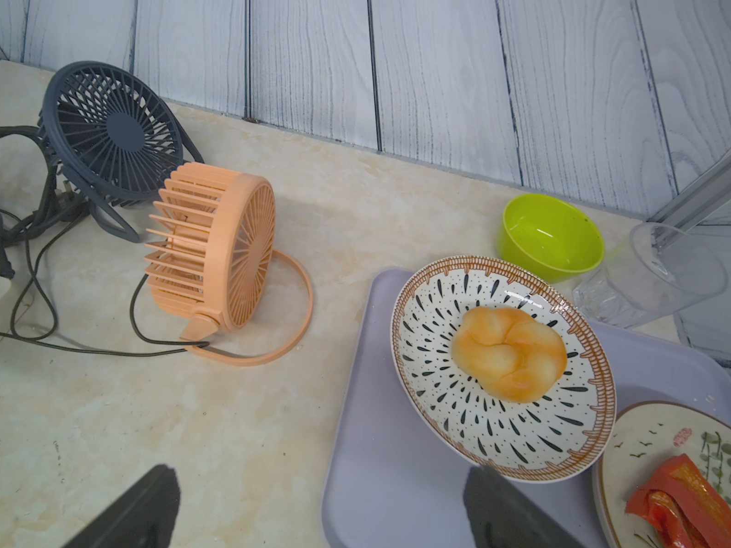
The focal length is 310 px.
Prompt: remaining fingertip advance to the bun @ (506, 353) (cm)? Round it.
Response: 16 centimetres

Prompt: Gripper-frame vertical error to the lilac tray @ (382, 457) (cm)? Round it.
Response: down 15 centimetres

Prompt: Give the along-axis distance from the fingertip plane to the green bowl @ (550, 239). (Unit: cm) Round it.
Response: 32 centimetres

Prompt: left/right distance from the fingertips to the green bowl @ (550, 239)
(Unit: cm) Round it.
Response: right 29 centimetres

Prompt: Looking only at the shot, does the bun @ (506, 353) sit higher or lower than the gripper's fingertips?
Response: higher

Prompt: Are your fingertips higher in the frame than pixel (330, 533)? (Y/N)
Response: Y

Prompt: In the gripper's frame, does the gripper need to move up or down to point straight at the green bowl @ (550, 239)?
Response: down

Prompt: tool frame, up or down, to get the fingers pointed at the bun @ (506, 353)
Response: down

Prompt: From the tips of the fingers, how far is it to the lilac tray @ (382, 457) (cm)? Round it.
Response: 19 centimetres

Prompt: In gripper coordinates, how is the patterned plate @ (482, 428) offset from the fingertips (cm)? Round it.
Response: right 14 centimetres, down 13 centimetres, forward 13 centimetres

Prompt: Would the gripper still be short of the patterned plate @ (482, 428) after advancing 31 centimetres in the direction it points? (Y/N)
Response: N

